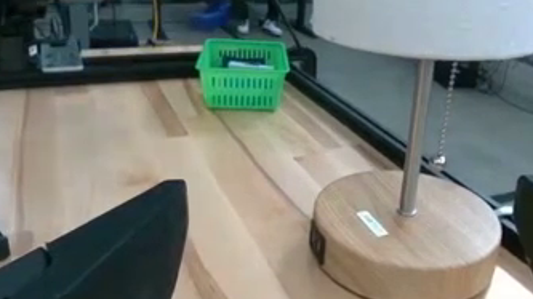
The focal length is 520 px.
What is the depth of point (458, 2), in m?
0.263
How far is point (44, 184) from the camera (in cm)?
45.6
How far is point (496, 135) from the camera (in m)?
2.925
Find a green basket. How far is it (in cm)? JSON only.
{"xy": [239, 88], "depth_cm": 64.2}
